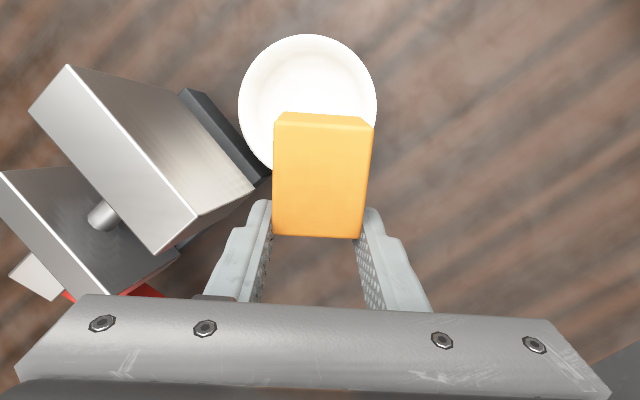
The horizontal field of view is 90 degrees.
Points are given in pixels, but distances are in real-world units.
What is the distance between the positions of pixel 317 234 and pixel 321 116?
0.176ft

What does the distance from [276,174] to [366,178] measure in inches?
1.46

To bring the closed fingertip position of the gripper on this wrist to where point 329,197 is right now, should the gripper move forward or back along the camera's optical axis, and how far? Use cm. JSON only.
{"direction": "back", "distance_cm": 2.8}

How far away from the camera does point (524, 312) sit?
0.984 ft

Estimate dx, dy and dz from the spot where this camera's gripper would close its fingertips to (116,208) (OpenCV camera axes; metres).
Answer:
(-0.115, -0.006, 0.022)

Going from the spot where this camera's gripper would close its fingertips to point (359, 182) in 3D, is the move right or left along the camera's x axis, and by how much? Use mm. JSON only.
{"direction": "right", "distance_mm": 19}

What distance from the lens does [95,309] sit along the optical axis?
0.226 ft

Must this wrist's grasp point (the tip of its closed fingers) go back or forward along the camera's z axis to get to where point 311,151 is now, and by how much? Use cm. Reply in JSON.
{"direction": "back", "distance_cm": 3.6}

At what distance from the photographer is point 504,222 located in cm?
28.8

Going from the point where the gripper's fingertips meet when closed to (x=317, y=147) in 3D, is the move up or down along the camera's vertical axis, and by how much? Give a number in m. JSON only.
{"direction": "up", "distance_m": 0.031}

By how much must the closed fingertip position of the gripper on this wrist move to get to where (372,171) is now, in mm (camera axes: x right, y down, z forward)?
(51, -37, 132)

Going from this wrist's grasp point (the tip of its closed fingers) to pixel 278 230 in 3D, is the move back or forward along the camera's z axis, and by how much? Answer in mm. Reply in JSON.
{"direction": "back", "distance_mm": 24}

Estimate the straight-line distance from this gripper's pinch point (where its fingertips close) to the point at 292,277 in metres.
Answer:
0.177

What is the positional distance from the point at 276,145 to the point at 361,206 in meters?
0.044

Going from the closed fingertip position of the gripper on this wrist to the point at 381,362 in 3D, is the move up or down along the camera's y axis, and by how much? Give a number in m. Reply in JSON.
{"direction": "down", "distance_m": 0.021}

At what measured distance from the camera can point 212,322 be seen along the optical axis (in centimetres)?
6.8

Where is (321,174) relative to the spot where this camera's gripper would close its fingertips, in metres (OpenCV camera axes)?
(0.003, -0.021, -0.032)

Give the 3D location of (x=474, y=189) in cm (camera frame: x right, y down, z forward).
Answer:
(13.8, -0.9, 28.6)

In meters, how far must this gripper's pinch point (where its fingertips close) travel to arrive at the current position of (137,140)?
0.110

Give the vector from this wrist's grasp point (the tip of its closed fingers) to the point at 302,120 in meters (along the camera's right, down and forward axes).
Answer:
(-0.005, -0.042, -0.035)
